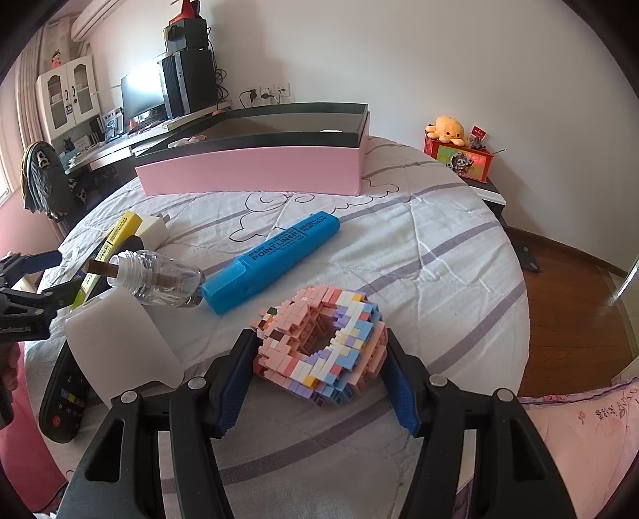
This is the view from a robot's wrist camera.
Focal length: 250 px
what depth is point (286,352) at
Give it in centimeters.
About 9.3 cm.
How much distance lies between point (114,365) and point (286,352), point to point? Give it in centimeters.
About 8.0 cm.
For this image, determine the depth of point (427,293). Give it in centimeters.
About 13.1 cm.
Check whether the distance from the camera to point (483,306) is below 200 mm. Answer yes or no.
Yes.
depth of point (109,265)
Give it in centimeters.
About 9.1 cm.
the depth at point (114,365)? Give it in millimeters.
About 76 mm.
